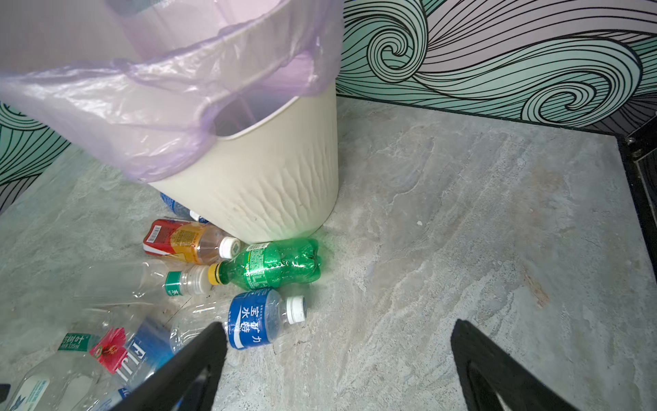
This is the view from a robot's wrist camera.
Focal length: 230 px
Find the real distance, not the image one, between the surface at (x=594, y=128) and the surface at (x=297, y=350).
About 26.2 inches, straight-line.
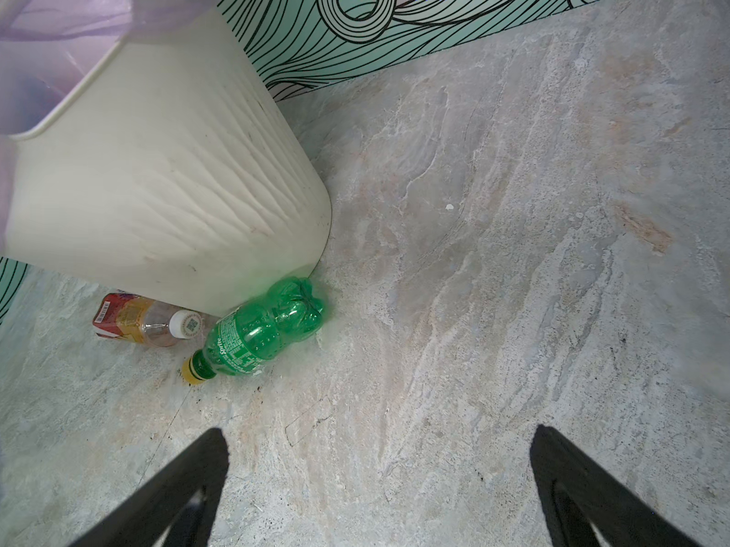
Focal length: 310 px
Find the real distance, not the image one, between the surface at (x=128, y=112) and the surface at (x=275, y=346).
About 8.1 inches, straight-line.
